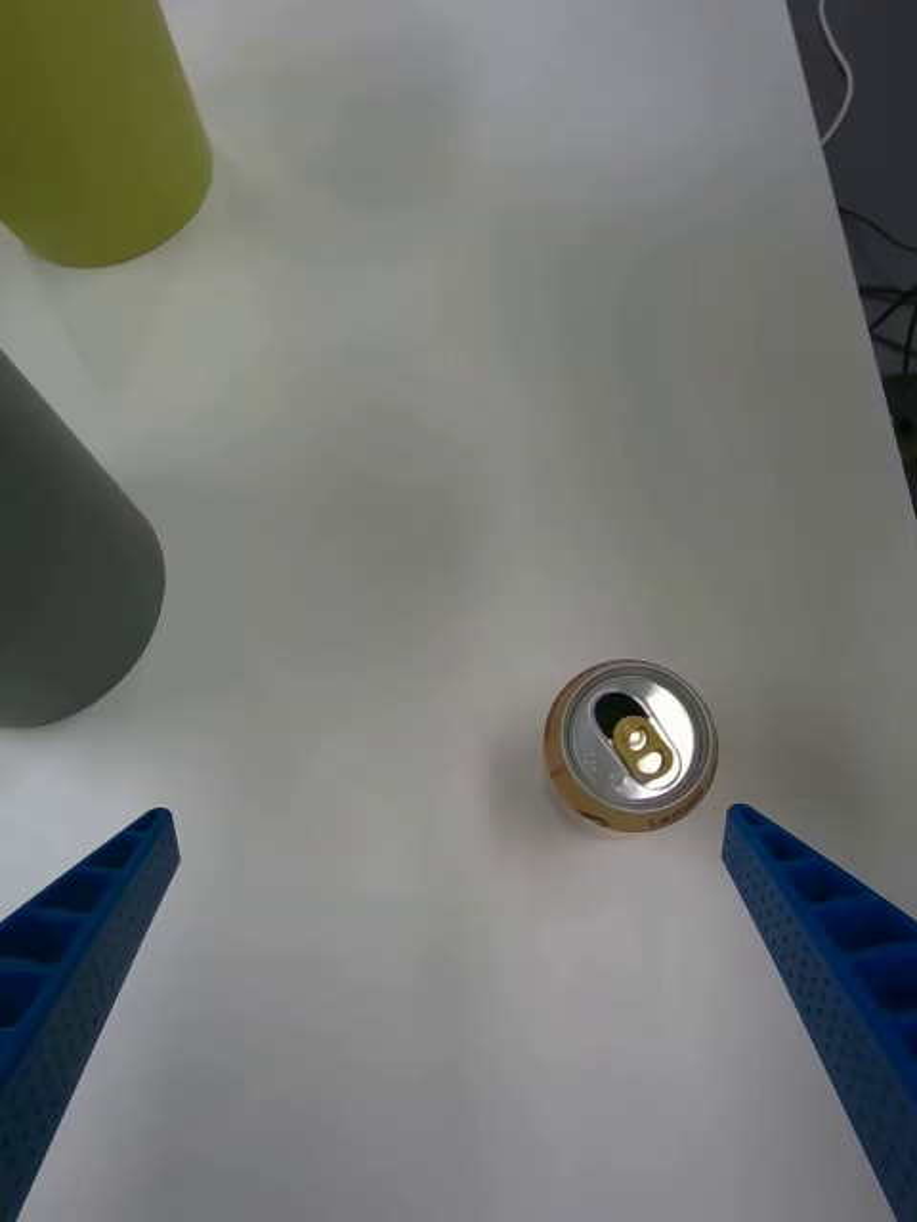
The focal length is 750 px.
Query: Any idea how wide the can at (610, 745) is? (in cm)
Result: roughly 6.3 cm
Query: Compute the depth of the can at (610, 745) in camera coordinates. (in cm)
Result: roughly 27.6 cm
